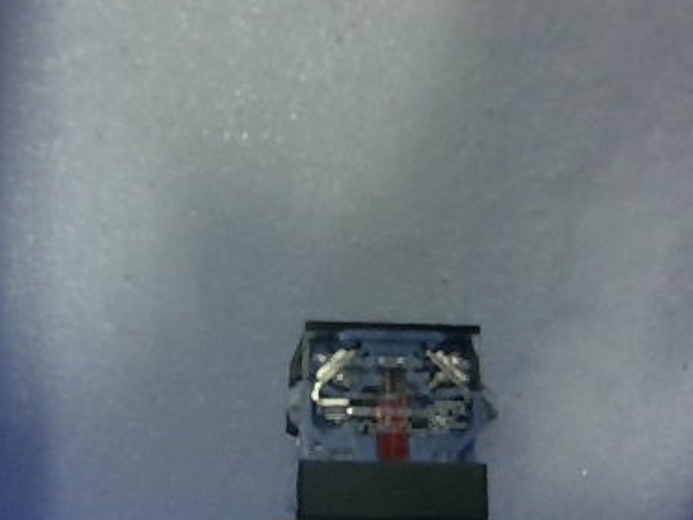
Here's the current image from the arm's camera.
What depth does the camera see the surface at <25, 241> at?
17.2 cm
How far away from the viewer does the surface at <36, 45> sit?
16.0 cm
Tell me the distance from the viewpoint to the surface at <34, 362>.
18.1 cm
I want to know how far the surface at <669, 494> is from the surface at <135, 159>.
13.9 cm
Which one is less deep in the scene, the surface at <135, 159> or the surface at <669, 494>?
the surface at <135, 159>
